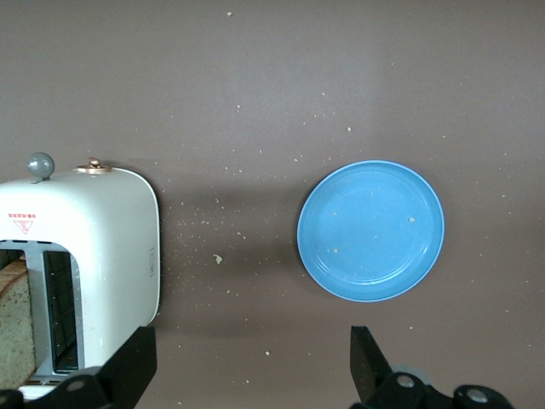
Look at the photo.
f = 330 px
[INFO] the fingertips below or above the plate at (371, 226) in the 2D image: Below
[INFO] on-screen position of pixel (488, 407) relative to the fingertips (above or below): Below
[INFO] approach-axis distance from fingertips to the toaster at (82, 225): 13 centimetres
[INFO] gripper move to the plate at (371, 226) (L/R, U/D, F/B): Right by 14 centimetres, up by 1 centimetre and forward by 30 centimetres
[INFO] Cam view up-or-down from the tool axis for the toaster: Up
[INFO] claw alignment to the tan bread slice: Left by 23 centimetres and down by 9 centimetres
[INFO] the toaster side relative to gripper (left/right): Left
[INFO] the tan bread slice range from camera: 30 centimetres
